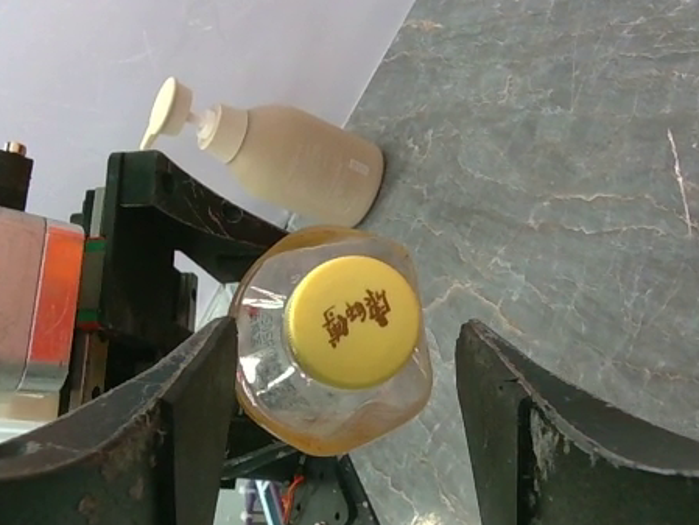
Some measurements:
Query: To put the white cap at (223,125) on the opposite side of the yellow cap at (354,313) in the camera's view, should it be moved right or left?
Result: right
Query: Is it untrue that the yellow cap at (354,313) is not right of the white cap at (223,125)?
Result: yes
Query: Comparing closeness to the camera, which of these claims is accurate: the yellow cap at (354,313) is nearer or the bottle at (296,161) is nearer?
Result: the yellow cap is nearer
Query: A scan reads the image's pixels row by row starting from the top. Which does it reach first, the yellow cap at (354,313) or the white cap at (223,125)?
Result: the white cap
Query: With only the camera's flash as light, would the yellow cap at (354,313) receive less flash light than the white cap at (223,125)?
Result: no
